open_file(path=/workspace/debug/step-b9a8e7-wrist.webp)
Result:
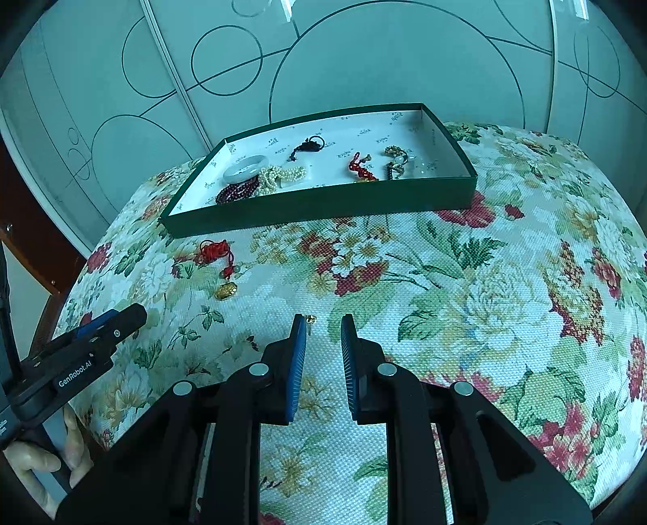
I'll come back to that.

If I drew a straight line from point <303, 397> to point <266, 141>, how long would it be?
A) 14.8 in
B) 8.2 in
A)

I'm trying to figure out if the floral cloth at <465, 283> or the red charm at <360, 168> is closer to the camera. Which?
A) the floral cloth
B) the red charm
A)

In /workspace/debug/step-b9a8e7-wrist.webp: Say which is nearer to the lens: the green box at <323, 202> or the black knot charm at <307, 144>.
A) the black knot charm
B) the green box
B)

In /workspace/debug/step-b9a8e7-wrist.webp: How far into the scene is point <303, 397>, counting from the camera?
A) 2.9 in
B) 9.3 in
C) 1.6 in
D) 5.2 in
D)

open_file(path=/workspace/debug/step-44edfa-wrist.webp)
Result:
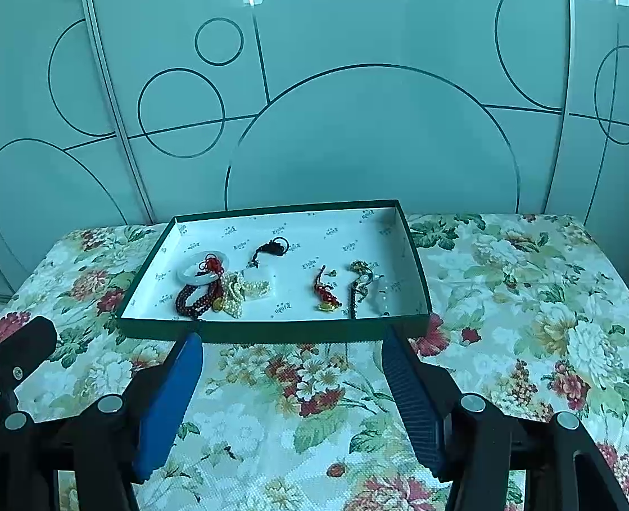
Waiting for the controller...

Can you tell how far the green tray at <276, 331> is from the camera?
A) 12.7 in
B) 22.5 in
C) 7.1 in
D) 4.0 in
A)

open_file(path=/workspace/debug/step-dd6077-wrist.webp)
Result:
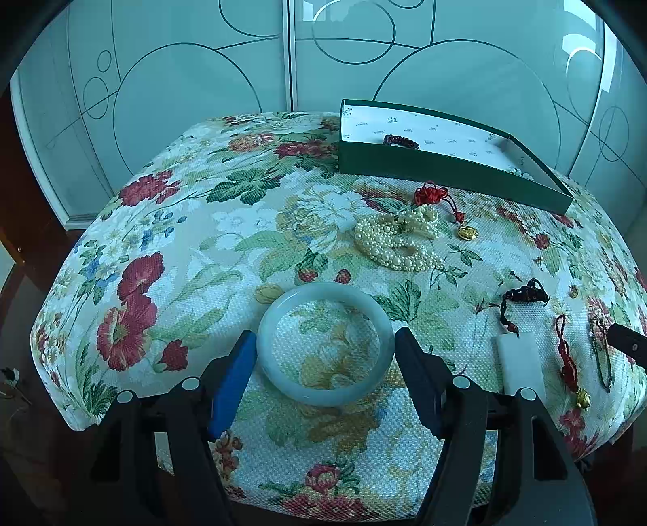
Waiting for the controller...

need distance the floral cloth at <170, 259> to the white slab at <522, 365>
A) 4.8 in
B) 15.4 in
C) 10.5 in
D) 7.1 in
C)

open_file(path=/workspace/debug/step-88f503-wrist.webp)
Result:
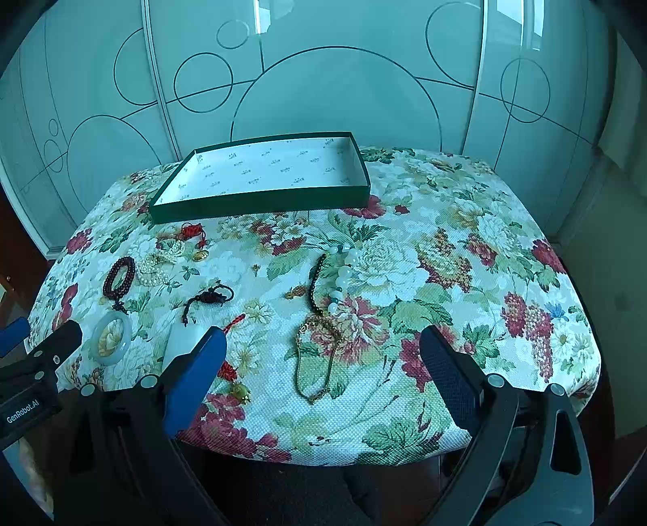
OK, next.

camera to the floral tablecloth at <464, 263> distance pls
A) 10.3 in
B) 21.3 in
A)

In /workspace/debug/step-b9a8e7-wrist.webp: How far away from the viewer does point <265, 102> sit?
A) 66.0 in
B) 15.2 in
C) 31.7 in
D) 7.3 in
B)

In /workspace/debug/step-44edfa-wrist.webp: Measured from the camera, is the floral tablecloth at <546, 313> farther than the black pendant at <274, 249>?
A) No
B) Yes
A)

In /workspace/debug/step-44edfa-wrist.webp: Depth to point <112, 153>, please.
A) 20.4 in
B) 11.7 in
A)

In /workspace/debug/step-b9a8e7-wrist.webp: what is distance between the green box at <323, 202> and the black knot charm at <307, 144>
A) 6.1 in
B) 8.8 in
A)

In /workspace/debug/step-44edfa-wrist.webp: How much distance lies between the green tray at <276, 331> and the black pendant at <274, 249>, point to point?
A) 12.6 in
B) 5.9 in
B)

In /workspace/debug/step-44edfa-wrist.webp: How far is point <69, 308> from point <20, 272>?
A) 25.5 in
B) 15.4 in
A)

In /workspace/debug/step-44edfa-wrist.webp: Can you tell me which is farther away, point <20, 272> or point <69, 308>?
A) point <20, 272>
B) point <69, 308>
A)

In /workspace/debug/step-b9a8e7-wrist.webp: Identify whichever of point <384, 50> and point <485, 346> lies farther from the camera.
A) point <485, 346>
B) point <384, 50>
B)

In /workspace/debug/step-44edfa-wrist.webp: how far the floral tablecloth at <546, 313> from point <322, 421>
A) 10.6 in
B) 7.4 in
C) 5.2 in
A)

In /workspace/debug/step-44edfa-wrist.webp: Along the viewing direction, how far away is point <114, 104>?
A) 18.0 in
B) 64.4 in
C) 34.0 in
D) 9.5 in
A)

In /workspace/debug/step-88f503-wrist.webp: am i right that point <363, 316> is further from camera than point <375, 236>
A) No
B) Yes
A)

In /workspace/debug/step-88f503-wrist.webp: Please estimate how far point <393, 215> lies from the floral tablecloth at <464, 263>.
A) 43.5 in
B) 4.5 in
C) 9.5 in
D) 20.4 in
B)

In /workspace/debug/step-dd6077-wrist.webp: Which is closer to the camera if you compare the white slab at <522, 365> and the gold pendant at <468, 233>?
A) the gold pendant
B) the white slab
B)

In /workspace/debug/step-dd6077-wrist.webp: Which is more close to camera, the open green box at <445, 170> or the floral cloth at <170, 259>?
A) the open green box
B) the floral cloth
B)

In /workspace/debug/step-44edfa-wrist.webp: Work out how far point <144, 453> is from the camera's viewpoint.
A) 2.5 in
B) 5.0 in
A)

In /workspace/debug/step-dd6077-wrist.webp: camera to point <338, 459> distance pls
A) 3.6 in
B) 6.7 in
A)

